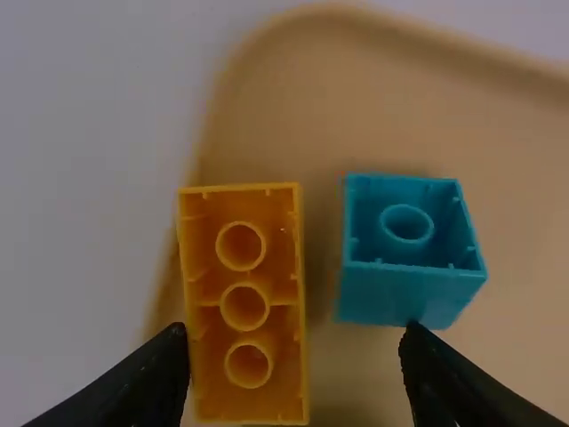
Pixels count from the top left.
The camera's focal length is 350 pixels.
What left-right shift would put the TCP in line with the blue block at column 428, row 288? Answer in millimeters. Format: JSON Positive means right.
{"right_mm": 31}
